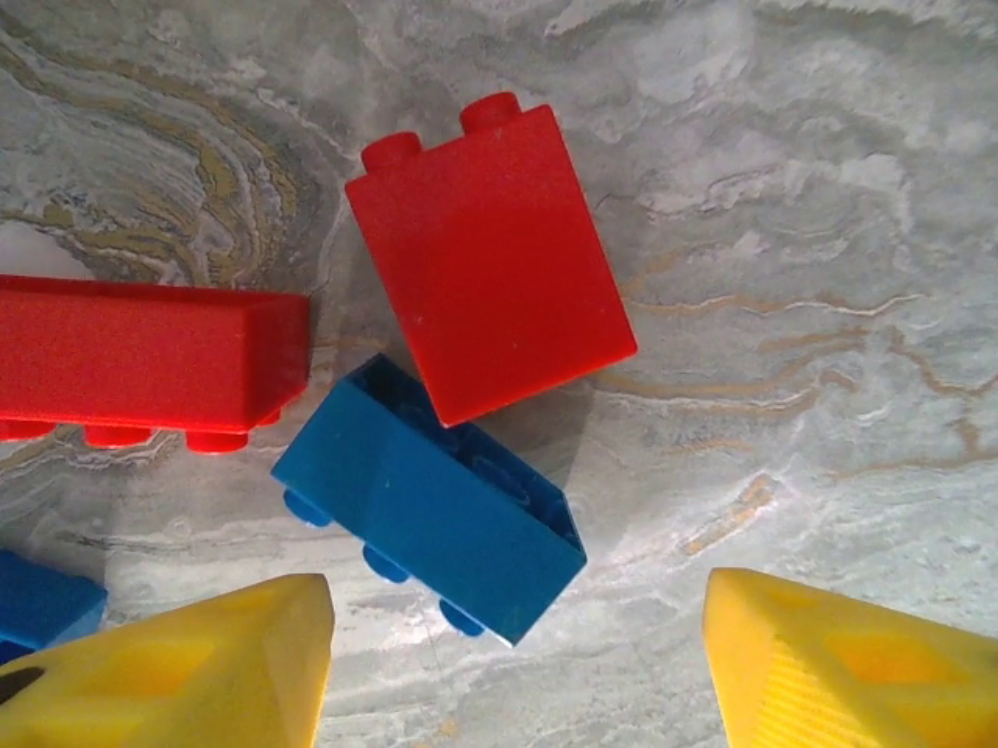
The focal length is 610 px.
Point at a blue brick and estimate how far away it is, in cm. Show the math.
Location: (437, 515)
Endpoints: (314, 415), (554, 599)
Apparent size = sqrt((554 - 314)^2 + (599 - 415)^2) = 302 px
Physical size ≈ 4.7 cm
Depth = focal length * physical size / apparent size = 610 * 4.7 / 302 = 9.5 cm
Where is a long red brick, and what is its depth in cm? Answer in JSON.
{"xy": [141, 360], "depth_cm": 8.9}
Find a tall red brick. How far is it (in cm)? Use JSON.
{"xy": [485, 281], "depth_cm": 8.8}
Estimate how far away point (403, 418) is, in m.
0.10
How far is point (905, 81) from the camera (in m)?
0.12
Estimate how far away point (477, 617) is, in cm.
9.7
